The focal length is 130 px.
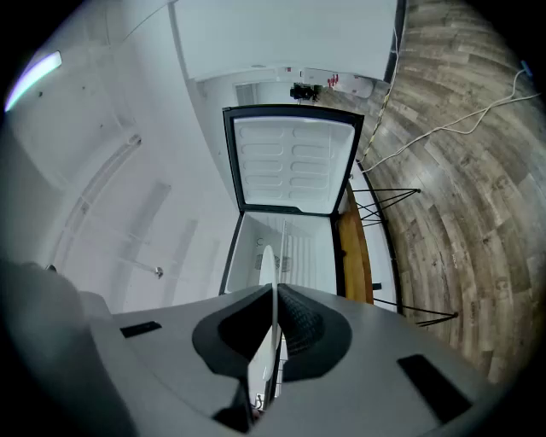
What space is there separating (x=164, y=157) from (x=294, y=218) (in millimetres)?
2939

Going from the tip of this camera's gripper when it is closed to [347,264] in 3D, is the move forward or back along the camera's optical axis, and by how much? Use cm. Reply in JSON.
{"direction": "forward", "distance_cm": 47.4}

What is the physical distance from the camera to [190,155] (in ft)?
6.695

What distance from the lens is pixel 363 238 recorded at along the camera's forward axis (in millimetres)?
528

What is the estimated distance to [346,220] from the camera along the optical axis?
0.660 metres

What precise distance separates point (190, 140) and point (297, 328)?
8.829 ft

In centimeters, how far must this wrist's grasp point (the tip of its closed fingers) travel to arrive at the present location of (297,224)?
75.1

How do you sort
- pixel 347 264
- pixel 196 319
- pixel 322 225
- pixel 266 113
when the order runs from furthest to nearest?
pixel 322 225
pixel 347 264
pixel 266 113
pixel 196 319

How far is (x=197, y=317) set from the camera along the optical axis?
5.0 centimetres

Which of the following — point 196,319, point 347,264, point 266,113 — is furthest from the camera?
point 347,264

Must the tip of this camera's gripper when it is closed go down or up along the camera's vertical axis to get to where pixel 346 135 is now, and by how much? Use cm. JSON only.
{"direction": "up", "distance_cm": 37.9}

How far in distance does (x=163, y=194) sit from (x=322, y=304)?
3723 mm

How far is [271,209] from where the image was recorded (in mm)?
743

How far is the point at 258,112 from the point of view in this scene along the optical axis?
389 mm

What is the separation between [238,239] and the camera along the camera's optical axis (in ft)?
2.111

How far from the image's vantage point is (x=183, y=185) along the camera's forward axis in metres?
2.624

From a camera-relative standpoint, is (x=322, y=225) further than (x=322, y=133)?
Yes

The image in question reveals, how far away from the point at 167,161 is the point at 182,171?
1.247ft

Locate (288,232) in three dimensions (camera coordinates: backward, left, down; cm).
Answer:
(-88.2, -9.1, 9.4)

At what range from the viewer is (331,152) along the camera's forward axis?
1.618 feet

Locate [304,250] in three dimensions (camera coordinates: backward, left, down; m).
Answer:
(-0.831, -0.189, 0.209)

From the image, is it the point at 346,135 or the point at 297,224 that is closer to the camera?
the point at 346,135

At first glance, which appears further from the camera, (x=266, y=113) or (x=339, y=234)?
(x=339, y=234)

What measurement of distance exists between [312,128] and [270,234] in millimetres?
675

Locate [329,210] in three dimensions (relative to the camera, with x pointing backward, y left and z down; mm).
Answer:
(-731, -321, -51)

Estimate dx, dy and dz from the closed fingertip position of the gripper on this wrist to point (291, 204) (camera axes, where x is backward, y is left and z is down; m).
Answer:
(-0.629, -0.098, -0.137)

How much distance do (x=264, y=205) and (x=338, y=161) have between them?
439mm
